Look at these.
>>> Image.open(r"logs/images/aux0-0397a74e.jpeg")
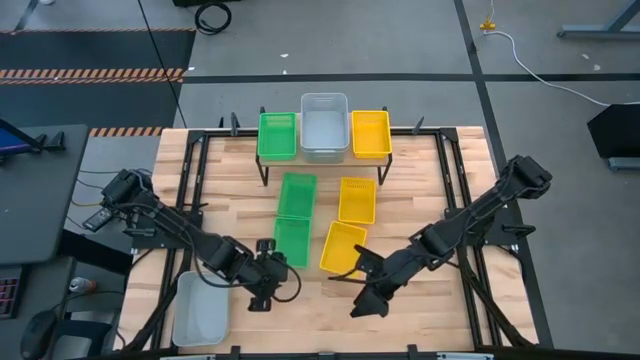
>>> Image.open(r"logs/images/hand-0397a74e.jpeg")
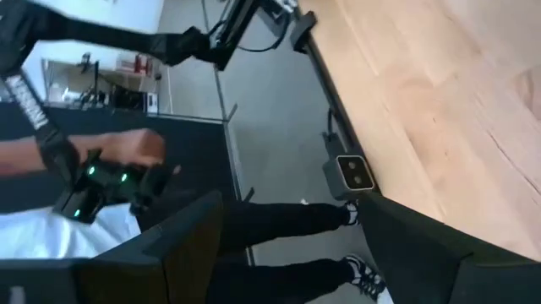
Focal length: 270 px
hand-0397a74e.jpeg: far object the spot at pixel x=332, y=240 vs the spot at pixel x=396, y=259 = the spot at pixel x=332, y=240
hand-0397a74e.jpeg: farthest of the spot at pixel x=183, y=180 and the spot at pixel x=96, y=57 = the spot at pixel x=96, y=57
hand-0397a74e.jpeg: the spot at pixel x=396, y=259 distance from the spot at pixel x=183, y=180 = 205 cm
